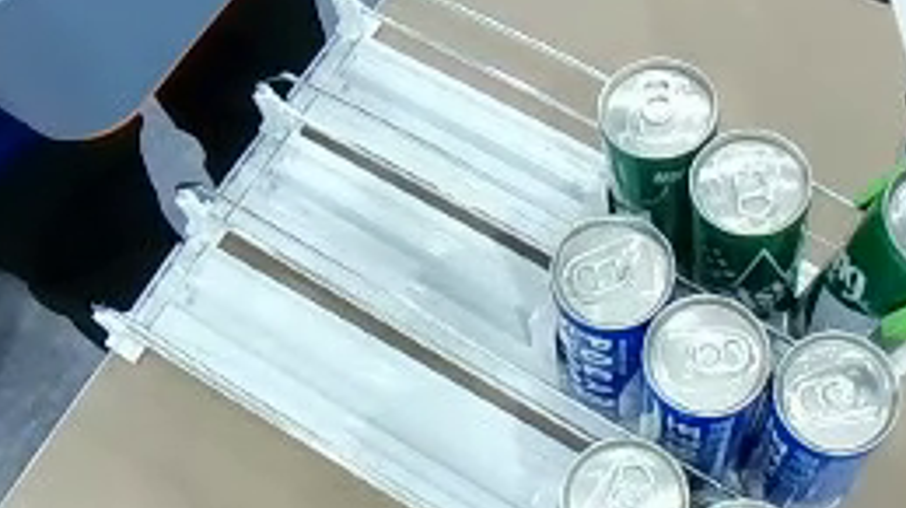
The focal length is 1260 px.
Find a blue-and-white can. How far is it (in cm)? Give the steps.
Position in the image: (837, 394)
Endpoints: (770, 393), (870, 451)
Size in pixels = √((870 - 770)² + (451 - 393)²) = 116 px
Real size ≈ 4.6 cm
Depth = focal length · real size / size in pixels = 1260 · 4.6 / 116 = 50.0 cm
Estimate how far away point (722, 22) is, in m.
0.70
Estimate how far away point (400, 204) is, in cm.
67.7
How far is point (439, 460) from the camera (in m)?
0.64
